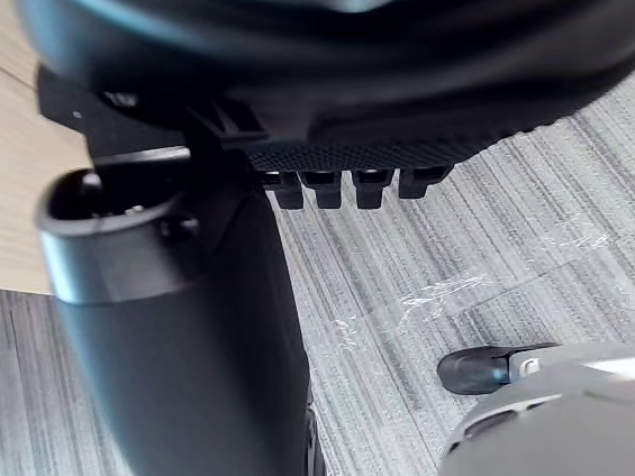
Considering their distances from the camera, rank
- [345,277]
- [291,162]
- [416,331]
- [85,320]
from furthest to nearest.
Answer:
[345,277] → [416,331] → [291,162] → [85,320]

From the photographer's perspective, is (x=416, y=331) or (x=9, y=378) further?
(x=9, y=378)

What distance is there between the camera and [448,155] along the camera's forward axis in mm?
69

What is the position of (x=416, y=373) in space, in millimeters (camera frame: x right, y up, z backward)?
(168, -230, -562)

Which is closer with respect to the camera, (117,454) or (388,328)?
(388,328)

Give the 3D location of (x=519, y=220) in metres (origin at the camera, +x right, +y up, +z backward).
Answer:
(0.343, 0.030, -0.562)

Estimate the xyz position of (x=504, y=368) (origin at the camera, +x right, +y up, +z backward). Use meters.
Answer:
(0.264, -0.185, -0.463)

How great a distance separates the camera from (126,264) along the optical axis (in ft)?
0.16

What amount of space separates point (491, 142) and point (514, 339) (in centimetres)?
56.9

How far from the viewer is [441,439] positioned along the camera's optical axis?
1.732 ft

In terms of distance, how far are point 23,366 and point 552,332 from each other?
3.804 ft

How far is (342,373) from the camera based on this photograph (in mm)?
604

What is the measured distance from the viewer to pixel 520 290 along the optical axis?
536 millimetres

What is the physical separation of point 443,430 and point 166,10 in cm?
63.3

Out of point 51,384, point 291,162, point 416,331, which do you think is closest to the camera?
point 291,162

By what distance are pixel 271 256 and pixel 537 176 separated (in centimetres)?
64.3

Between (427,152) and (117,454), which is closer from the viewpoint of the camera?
(427,152)

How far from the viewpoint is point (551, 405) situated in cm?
20.2

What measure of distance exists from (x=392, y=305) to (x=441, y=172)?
1.750 ft

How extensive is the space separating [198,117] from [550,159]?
0.67m

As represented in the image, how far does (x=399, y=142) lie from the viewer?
6.1 cm

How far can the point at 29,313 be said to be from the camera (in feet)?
2.94

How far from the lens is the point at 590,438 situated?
16.8cm
